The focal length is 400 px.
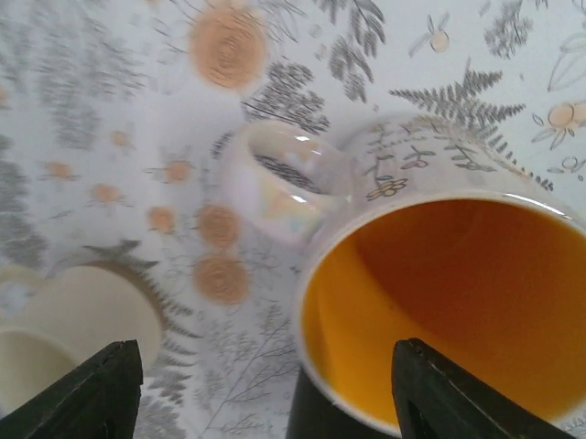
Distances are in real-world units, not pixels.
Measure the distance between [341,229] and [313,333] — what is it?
4.1 centimetres

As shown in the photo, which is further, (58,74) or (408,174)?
(58,74)

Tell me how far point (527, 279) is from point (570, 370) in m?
0.036

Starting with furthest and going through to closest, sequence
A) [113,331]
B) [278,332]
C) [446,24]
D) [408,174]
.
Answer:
[278,332] > [113,331] > [446,24] > [408,174]

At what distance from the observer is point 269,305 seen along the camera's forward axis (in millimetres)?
269

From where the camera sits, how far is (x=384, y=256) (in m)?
0.226

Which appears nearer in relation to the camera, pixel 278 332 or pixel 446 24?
pixel 446 24

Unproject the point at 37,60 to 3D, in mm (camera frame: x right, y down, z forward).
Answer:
(-156, -97, 226)

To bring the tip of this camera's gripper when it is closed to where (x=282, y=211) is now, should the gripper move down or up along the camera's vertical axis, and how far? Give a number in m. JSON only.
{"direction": "up", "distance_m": 0.037}

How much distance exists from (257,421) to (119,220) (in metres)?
0.193

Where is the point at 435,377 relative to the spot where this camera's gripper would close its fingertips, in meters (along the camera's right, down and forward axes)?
(0.032, -0.006, -0.022)

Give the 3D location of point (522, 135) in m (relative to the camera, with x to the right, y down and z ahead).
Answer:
(0.112, -0.041, 0.203)

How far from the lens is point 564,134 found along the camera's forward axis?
7.88 inches

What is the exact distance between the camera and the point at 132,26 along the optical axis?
8.26 inches

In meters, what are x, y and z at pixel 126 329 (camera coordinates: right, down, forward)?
(-0.105, 0.070, 0.241)

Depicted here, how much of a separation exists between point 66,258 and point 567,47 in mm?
326

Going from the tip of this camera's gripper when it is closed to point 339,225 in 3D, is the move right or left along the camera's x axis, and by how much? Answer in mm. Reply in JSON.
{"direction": "right", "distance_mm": 19}

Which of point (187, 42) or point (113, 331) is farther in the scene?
point (113, 331)

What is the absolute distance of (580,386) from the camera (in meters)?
0.118

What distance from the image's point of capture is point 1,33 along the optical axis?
222 millimetres

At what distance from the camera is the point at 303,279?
115 millimetres

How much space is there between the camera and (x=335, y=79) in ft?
0.674

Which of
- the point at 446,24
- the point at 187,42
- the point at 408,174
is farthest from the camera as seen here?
the point at 187,42

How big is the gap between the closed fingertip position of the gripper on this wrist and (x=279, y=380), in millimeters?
217

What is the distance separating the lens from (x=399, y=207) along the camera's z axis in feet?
0.340

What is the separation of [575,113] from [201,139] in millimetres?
188

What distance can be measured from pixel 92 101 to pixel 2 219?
0.428 ft
